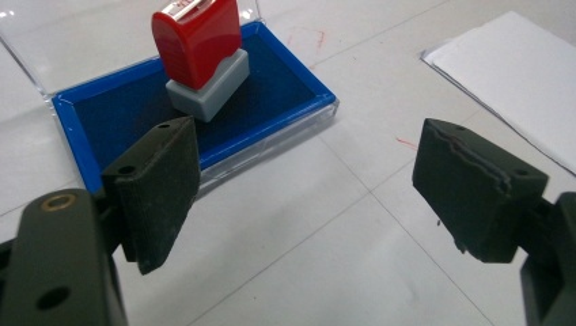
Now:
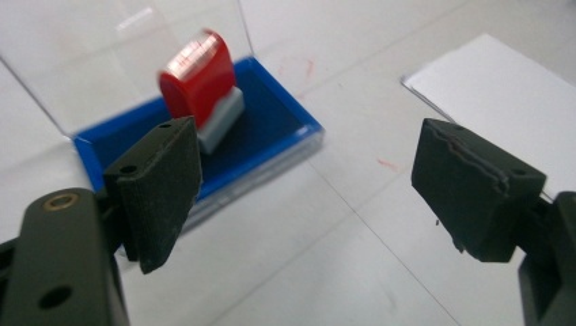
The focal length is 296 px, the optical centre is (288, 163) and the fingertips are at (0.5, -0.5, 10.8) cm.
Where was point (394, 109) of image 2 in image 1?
[413, 85]
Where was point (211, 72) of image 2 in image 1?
[215, 30]
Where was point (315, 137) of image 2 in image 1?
[327, 110]
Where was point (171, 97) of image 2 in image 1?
[170, 54]
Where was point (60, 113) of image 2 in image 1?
[41, 73]
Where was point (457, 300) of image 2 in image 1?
[485, 293]
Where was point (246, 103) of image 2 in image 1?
[251, 69]
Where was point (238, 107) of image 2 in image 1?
[243, 71]
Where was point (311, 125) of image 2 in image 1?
[324, 97]
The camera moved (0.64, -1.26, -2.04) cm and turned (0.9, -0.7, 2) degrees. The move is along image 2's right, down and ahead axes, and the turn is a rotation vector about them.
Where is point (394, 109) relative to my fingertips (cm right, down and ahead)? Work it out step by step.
Match in image 1: (413, 85)
Lens distortion: small
Corrected for the turn = (413, 85) rotated by (-0.9, 0.7, -2) degrees = (414, 85)
Shift in y = 85 - 109 = -24 px
Pixels from centre = 85 - 163 = -78 px
Depth = (focal length * move down - pixels from centre * move ahead) / shift = (296 * (-1.26) - (-78) * (-2.04)) / (-24) = (-372.96 - 159.12) / (-24) = -532.08 / (-24) = 22.2 cm
Right of the camera = (x - centre x) * depth / focal length = (394 - 288) * 22.2 / 296 = 7.9 cm
Down from the camera = (y - centre y) * depth / focal length = (109 - 163) * 22.2 / 296 = -4.0 cm
From the fingertips = (right, down, depth) - fingertips = (7.9, -4.0, 22.2) - (0.5, -0.5, 10.8) = (7.4, -3.5, 11.4) cm
Is that point where the fingertips would close? no
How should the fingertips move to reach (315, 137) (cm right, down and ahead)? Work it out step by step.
Match in image 1: (327, 110)
Lens distortion: small
Corrected for the turn = (327, 110) rotated by (-0.9, 0.7, -2) degrees = (329, 113)
Shift in y = 113 - 137 = -24 px
Pixels from centre = 113 - 163 = -50 px
Depth = (focal length * move down - pixels from centre * move ahead) / shift = (296 * (-1.26) - (-50) * (-2.04)) / (-24) = (-372.96 - 102) / (-24) = -474.96 / (-24) = 19.8 cm
Right of the camera = (x - centre x) * depth / focal length = (315 - 288) * 19.8 / 296 = 1.8 cm
Down from the camera = (y - centre y) * depth / focal length = (137 - 163) * 19.8 / 296 = -1.7 cm
From the fingertips = (right, down, depth) - fingertips = (1.8, -1.7, 19.8) - (0.5, -0.5, 10.8) = (1.3, -1.2, 9.0) cm
Is that point where the fingertips would close? no
